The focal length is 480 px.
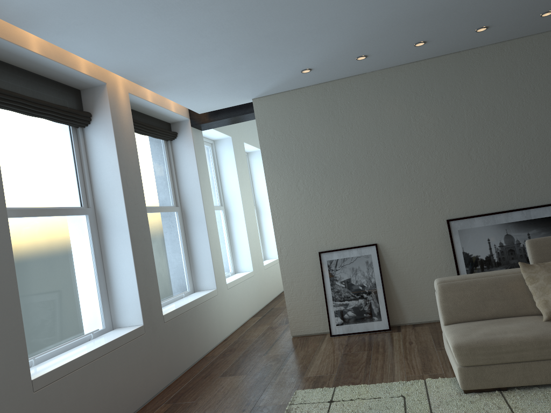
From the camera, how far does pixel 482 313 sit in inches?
149

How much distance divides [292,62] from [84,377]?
11.2ft

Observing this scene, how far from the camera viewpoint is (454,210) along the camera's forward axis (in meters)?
5.42

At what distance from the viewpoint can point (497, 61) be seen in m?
5.31

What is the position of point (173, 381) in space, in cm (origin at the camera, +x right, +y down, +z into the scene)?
(-104, 178, 487)

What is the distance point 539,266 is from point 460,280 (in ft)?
1.98

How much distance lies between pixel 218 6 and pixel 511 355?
3.16m

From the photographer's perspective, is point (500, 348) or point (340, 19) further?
point (340, 19)

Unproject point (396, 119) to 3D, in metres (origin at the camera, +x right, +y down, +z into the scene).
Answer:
(1.42, -1.02, 5.57)

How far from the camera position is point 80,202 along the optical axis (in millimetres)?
4474

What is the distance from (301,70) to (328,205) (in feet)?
5.30

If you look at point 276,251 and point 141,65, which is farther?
point 276,251

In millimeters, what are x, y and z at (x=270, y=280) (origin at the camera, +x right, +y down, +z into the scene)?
(-87, 1419, 9084)

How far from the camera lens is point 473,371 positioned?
3319 millimetres

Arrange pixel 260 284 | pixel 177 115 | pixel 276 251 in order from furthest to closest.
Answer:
pixel 276 251
pixel 260 284
pixel 177 115

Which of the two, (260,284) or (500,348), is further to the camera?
(260,284)

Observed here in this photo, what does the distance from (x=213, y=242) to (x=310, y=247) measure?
1.48 metres

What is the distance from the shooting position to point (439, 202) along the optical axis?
546 centimetres

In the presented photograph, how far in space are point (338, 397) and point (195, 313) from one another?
2420 mm

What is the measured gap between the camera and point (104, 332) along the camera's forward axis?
4.42 metres

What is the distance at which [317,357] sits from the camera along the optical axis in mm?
4862

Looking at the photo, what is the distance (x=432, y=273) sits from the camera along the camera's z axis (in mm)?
5483

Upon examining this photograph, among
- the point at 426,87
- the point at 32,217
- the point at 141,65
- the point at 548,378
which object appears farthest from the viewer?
the point at 426,87
